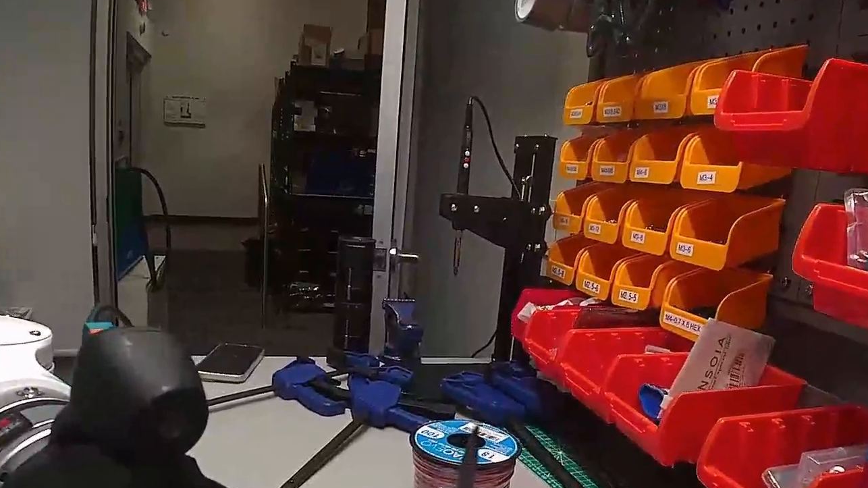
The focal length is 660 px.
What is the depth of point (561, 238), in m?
0.965
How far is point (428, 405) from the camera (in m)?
0.831
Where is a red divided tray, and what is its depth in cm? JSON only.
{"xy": [851, 118], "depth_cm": 43.3}
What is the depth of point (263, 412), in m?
0.820
